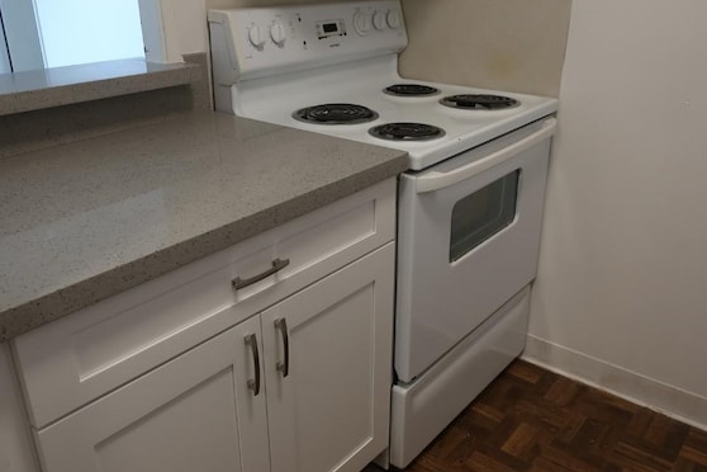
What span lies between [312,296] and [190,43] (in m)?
0.78

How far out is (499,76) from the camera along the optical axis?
6.22 ft

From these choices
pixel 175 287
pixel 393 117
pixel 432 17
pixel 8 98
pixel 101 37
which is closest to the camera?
pixel 175 287

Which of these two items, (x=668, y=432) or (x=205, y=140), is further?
(x=668, y=432)

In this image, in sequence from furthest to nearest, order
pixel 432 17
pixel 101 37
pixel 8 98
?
pixel 101 37 > pixel 432 17 > pixel 8 98

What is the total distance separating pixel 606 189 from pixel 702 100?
1.09ft

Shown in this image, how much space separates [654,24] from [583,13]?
0.18m

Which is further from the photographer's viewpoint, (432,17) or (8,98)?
(432,17)

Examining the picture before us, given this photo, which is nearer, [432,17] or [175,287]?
[175,287]

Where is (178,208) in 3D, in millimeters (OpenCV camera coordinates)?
(-286, -44, 1031)

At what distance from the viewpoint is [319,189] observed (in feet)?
3.72

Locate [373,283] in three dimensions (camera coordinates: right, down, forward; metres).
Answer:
(0.04, 0.10, 1.39)

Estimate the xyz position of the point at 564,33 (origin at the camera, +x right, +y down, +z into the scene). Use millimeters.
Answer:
(570, -546, 1746)

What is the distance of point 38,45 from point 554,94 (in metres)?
2.27

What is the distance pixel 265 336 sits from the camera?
1.15m

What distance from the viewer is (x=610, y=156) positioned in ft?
5.84

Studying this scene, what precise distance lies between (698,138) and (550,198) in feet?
1.41

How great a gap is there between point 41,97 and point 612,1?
4.54 feet

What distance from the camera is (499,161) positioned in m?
1.55

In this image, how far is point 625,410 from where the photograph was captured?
6.31ft

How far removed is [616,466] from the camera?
1700 millimetres

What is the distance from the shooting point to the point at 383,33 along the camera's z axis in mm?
1978

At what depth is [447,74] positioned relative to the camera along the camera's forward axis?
6.57 feet
